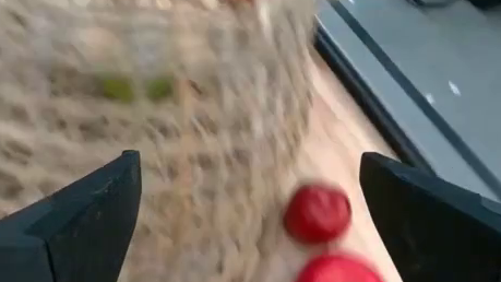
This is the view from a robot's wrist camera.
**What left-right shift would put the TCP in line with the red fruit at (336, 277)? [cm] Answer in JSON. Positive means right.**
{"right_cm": 7.7}

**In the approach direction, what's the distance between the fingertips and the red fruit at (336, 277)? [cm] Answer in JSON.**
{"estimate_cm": 11.3}

